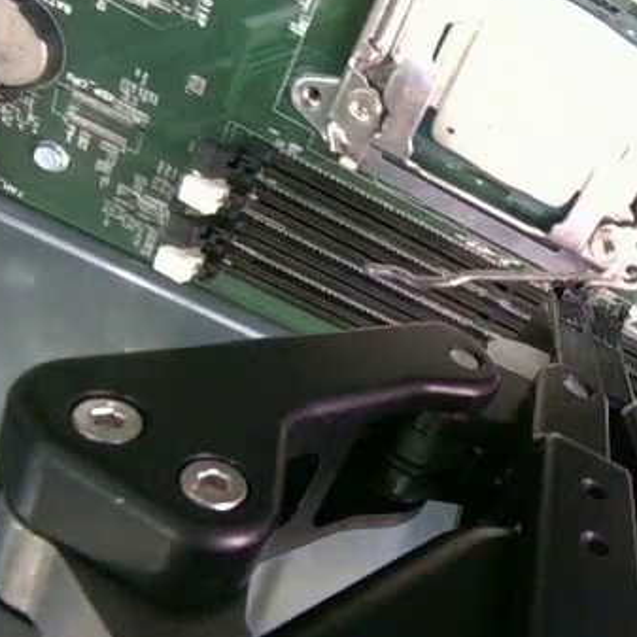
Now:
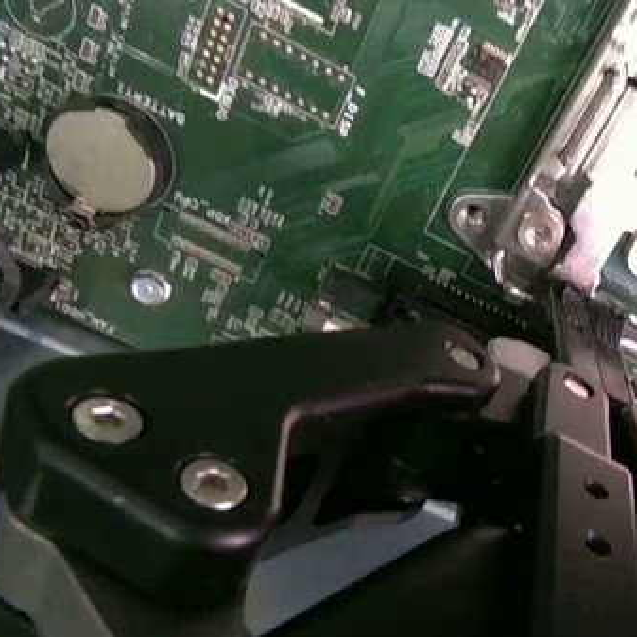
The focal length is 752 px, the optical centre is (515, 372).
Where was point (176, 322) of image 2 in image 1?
[75, 187]
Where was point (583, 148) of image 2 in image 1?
[389, 35]
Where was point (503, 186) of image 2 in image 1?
[332, 69]
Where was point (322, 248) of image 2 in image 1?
[191, 123]
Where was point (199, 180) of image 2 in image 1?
[86, 62]
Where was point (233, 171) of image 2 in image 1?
[113, 54]
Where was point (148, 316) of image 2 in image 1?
[51, 182]
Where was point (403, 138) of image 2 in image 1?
[249, 29]
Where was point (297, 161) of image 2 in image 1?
[165, 47]
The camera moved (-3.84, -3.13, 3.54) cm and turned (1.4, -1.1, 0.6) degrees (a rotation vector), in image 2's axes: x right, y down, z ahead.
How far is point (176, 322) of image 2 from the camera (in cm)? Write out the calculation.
Match in image 1: (75, 187)
Lens distortion: small
Without the rotation = (75, 187) rotated by (-1.4, 1.1, -0.6) degrees = (95, 213)
Disparity in y = 213 - 322 = -109 px
Pixels from centre = 213 - 372 = -159 px
Depth = (focal length * move down - pixels from centre * move ahead) / disparity = (752 * (-3.13) - (-159) * 3.54) / (-109) = (-2353.76 - (-562.86)) / (-109) = -1790.9 / (-109) = 16.4 cm
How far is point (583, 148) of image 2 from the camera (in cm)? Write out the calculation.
Match in image 1: (389, 35)
Lens distortion: small
Without the rotation = (389, 35) rotated by (-1.4, 1.1, -0.6) degrees = (402, 59)
Disparity in x = 402 - 583 = -181 px
Pixels from centre = 402 - 515 = -113 px
Depth = (focal length * move right - pixels from centre * move ahead) / disparity = (752 * (-3.84) - (-113) * 3.54) / (-181) = (-2887.68 - (-400.02)) / (-181) = -2487.66 / (-181) = 13.7 cm
